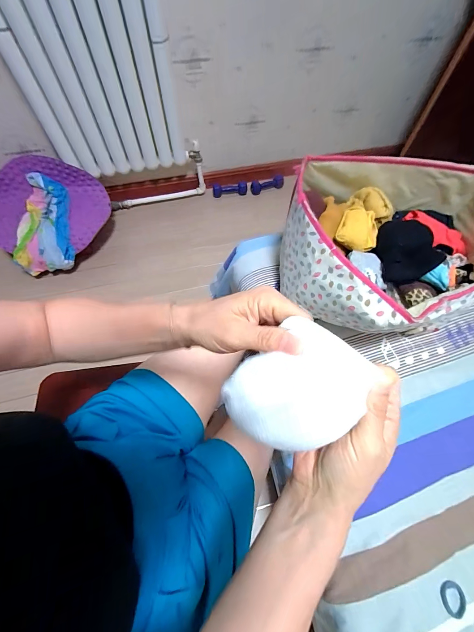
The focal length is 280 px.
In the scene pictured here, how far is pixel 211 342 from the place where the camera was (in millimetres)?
212

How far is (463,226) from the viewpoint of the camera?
2.137 ft

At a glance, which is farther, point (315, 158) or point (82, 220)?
point (82, 220)

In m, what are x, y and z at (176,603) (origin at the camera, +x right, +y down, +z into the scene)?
(-0.074, 0.351, 0.337)

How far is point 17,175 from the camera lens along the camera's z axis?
1.334 meters

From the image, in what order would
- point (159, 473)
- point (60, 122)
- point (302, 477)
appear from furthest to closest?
point (60, 122) → point (159, 473) → point (302, 477)

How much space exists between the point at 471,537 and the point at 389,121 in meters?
2.058

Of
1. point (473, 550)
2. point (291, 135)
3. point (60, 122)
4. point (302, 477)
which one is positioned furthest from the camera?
point (291, 135)

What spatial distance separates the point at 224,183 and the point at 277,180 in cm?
34.1

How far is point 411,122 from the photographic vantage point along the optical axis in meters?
1.633

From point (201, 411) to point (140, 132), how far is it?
4.496 ft

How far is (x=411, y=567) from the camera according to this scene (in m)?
0.441

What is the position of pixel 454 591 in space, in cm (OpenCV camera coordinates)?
(33.6, 42.5, 42.5)

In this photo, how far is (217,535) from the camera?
41.8 cm

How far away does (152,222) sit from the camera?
1.601 metres

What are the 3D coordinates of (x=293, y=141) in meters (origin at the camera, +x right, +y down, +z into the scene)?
(0.338, -1.047, 1.658)

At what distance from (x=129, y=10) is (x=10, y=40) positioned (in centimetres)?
48.9

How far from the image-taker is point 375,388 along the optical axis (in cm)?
19.5

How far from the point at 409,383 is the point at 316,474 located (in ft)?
1.552

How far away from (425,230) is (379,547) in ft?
1.929

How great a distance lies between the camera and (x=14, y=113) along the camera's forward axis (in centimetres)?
121.1

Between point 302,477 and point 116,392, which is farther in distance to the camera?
point 116,392

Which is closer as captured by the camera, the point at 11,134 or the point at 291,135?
the point at 11,134
